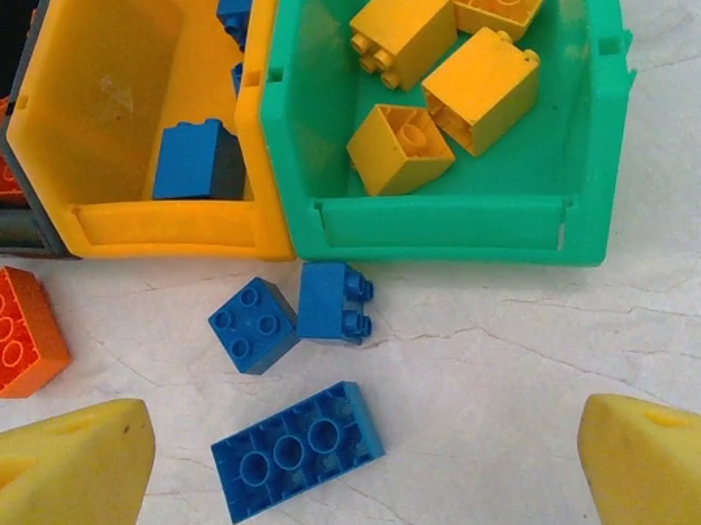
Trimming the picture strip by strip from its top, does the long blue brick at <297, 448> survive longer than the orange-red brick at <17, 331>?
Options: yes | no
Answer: yes
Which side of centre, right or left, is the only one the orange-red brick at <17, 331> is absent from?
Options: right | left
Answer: right
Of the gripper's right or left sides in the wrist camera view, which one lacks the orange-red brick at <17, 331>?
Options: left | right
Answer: right
